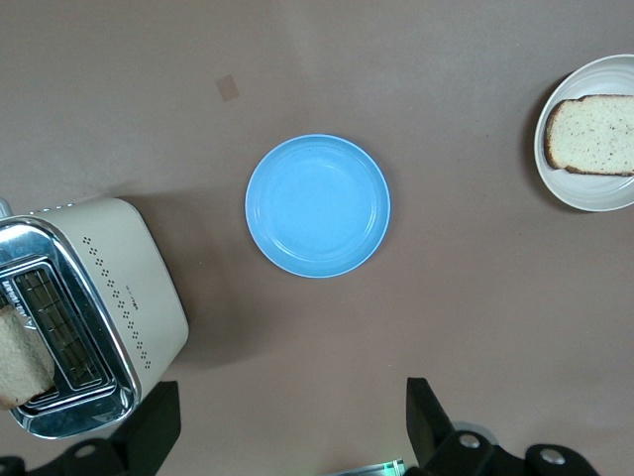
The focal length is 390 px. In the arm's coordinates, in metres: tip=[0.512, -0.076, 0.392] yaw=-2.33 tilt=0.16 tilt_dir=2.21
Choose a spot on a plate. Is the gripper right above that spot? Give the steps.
Plate: at (318, 195)
Where the gripper would land: (320, 218)
Error right in the picture ≈ -0.002 m
Error up in the picture ≈ 0.031 m
Picture right, in the arm's axes = (cos(yaw), sin(yaw)) = (cos(-2.33), sin(-2.33)) = (-0.688, -0.725)
Picture up, in the arm's axes = (-sin(yaw), cos(yaw)) = (0.725, -0.688)
Move = error right × picture right + error up × picture up = -0.002 × (-0.688, -0.725) + 0.031 × (0.725, -0.688) = (0.024, -0.020) m
Goal = tip + move = (0.512, -0.076) + (0.024, -0.020) = (0.536, -0.096) m
Distance to move = √(0.024² + (-0.020)²) = 0.031 m
Lined up (within 0.02 m)? 0.031 ≥ 0.02, so no
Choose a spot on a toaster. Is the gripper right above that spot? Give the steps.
Toaster: at (84, 277)
Where the gripper would land: (320, 218)
Error right in the picture ≈ -0.239 m
Error up in the picture ≈ -0.027 m
Picture right, in the arm's axes = (cos(yaw), sin(yaw)) = (cos(-2.33), sin(-2.33)) = (-0.688, -0.725)
Picture up, in the arm's axes = (-sin(yaw), cos(yaw)) = (0.725, -0.688)
Move = error right × picture right + error up × picture up = -0.239 × (-0.688, -0.725) + (-0.027) × (0.725, -0.688) = (0.145, 0.192) m
Goal = tip + move = (0.512, -0.076) + (0.145, 0.192) = (0.657, 0.116) m
Distance to move = √(0.145² + 0.192²) = 0.241 m
Lined up (within 0.02 m)? 0.241 ≥ 0.02, so no
